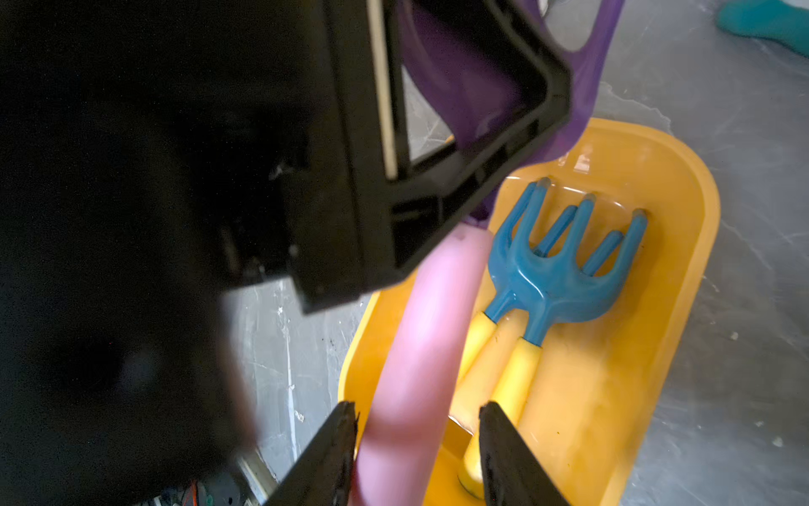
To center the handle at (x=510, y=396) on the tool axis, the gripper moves 6.4 cm to the right and 7.8 cm down.
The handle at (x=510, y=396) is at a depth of 19.2 cm.
